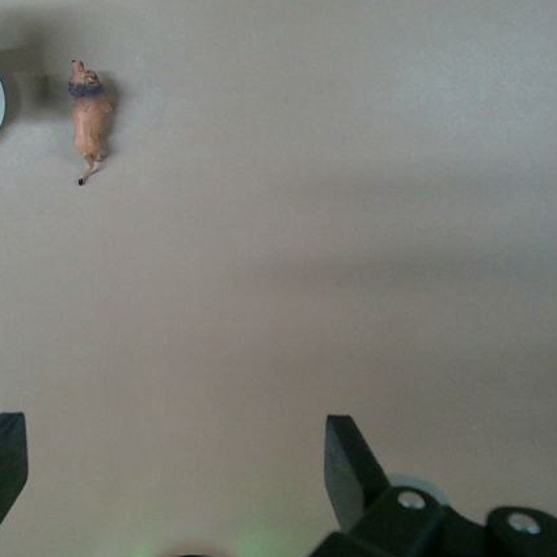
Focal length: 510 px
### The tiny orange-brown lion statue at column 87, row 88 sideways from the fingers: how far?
Left 11.1 cm

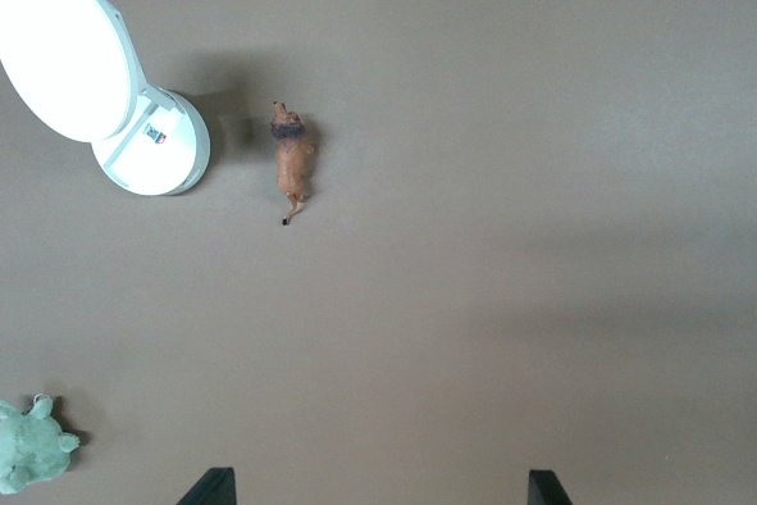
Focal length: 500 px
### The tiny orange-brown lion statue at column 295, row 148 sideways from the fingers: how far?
Left 11.5 cm

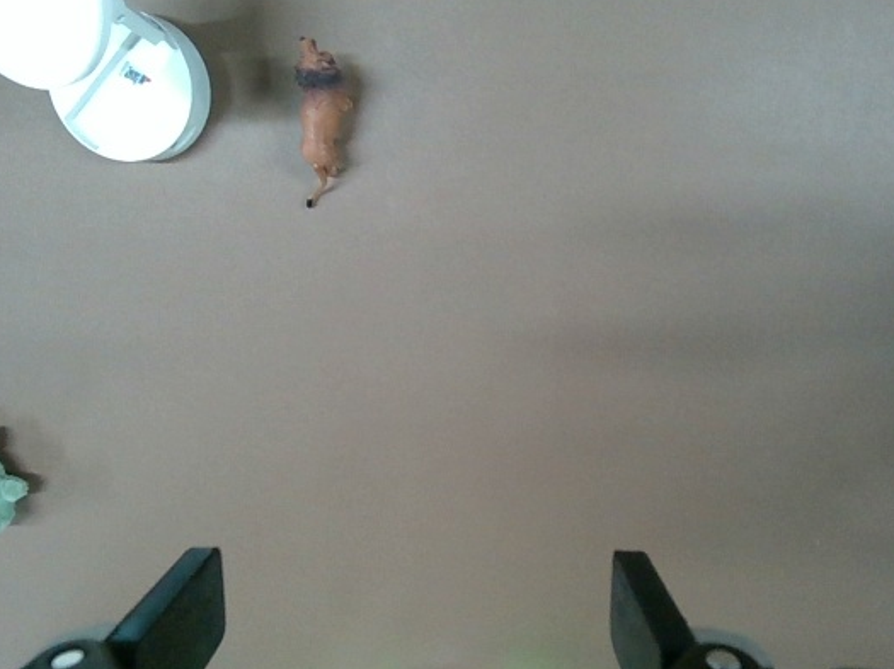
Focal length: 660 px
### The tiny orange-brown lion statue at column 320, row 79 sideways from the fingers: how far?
Left 9.3 cm

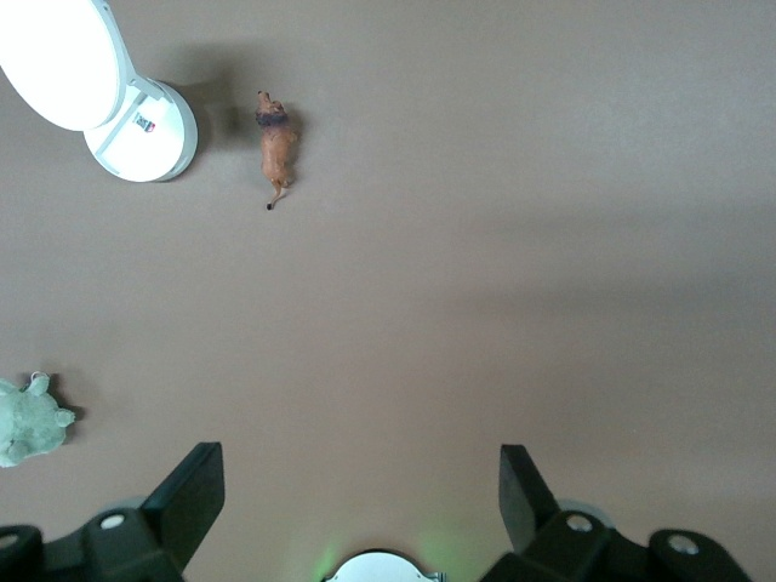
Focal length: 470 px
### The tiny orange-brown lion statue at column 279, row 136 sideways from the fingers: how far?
Left 11.3 cm

